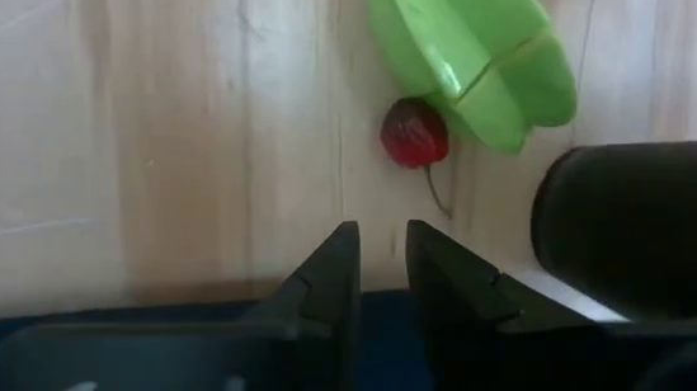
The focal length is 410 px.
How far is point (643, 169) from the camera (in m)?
0.149
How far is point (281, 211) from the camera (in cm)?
12.9
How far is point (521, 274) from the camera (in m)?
0.183
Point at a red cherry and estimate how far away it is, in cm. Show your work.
Position in the image: (415, 133)
Edge pixels: (414, 99), (414, 168)
Apparent size = 168 − 99 = 69 px
Physical size ≈ 2.4 cm
Distance = focal length × physical size ÷ apparent size = 410 × 2.4 ÷ 69 = 14.3 cm
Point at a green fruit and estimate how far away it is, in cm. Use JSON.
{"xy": [471, 37], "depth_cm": 11.7}
